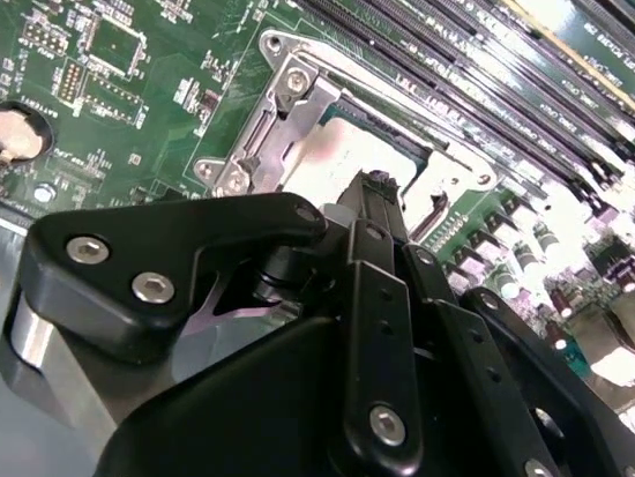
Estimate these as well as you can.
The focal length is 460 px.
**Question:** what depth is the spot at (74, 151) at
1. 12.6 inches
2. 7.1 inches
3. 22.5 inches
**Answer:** 2. 7.1 inches

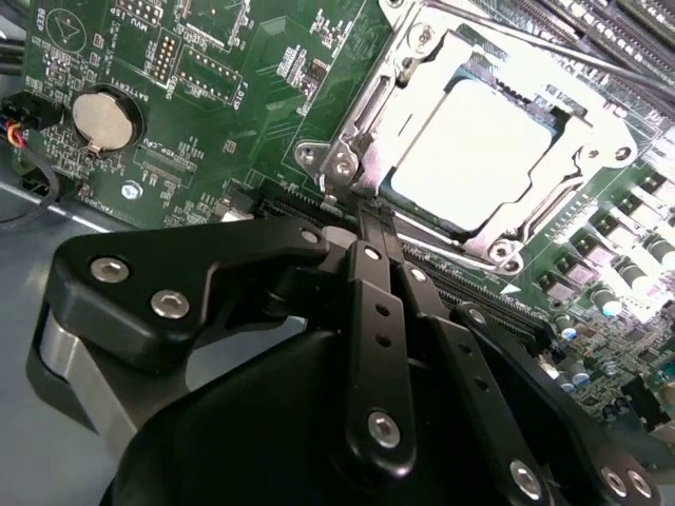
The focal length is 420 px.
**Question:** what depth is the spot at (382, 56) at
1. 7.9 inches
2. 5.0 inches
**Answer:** 2. 5.0 inches

